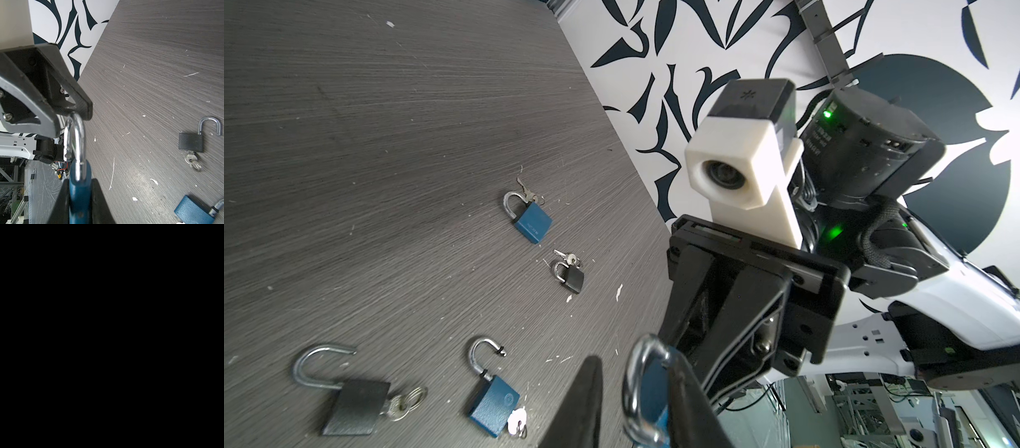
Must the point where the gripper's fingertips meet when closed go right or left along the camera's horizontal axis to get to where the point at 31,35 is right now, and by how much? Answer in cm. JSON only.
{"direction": "left", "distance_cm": 5.5}

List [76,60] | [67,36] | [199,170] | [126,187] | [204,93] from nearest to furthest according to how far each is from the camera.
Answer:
[199,170]
[204,93]
[126,187]
[67,36]
[76,60]

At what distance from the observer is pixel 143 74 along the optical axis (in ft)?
1.22

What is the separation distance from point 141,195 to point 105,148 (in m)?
0.14

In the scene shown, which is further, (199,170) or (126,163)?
(126,163)

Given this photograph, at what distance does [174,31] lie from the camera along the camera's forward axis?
1.148ft

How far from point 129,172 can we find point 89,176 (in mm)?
276

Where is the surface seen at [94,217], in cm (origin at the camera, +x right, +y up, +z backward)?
(-0.8, -4.6, -5.8)

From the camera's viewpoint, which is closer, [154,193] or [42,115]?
[42,115]

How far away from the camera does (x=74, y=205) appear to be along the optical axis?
0.06 m

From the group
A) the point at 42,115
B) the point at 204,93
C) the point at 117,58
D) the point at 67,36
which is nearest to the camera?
the point at 42,115

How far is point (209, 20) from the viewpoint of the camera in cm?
30.8

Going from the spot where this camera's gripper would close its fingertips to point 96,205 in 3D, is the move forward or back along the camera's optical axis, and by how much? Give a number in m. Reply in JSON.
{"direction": "back", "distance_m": 0.027}

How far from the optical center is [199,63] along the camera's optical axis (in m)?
0.30

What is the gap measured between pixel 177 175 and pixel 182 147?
0.05 metres

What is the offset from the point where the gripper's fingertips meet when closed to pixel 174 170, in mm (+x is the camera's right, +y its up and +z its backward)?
(136, -51, -179)

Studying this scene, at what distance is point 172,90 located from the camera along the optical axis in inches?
12.35

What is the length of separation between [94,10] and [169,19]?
0.37 metres

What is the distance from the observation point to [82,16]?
1.824 ft

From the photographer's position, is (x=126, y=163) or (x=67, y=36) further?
(x=67, y=36)

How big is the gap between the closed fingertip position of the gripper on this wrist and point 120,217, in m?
0.28

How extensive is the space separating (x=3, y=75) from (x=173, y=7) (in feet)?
1.42

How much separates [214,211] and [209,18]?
0.32 m

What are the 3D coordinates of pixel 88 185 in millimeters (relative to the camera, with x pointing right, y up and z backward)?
(-13, -39, -68)

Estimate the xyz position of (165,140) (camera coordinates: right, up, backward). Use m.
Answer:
(0.104, -0.054, -0.293)

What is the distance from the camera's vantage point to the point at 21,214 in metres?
0.64

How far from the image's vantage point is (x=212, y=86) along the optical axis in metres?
0.27
